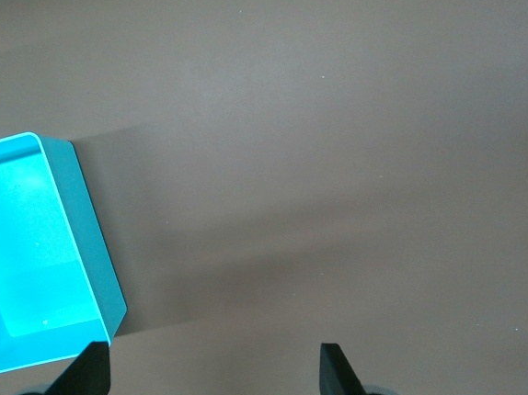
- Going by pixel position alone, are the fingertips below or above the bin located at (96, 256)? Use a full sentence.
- The fingertips appear below the bin located at (96, 256) in the picture.
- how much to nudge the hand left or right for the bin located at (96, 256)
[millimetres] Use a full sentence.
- The TCP must translate sideways to align with the bin located at (96, 256), by 206 mm left.
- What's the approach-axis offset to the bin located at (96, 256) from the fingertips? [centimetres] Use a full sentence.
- Only counting the approach direction, the bin located at (96, 256) is forward of the fingertip plane by 36.9 cm.
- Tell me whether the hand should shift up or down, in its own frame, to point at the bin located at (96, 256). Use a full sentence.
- To aim directly at the bin located at (96, 256), the end effector must shift, in its own frame, down.
